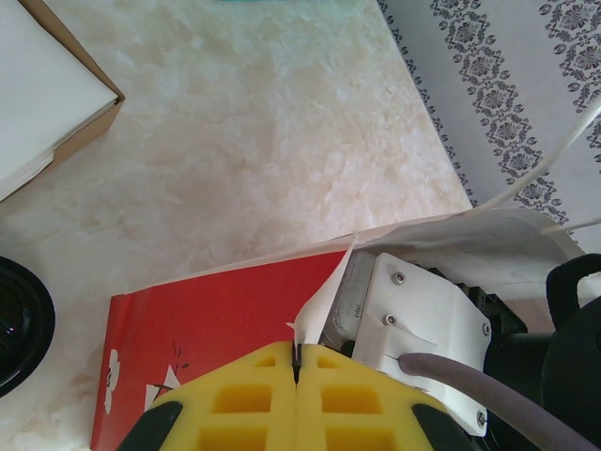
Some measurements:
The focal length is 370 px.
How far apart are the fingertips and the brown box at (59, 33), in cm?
28.2 cm
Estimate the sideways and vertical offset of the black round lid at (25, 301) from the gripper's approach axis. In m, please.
left by 0.170 m; down by 0.070 m
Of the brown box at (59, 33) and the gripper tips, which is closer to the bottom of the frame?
the gripper tips
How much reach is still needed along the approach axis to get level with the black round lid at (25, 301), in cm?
11.6 cm
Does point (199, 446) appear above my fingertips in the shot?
no
